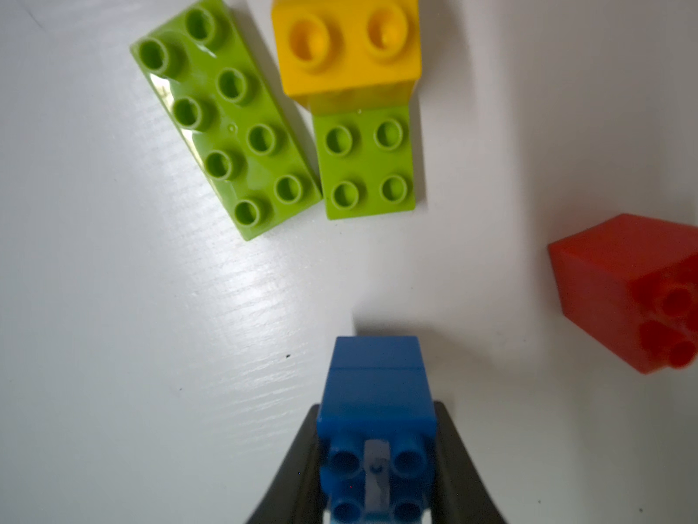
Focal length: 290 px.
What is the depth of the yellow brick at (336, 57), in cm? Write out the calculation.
Real span ≈ 3.3 cm
Endpoints: (278, 57), (420, 57)
Apparent span = 420 - 278 = 142 px
Distance = focal length × real span / apparent span = 290 × 3.3 / 142 = 6.7 cm
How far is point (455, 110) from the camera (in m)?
0.103
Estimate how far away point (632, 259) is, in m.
0.089
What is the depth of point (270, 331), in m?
0.123
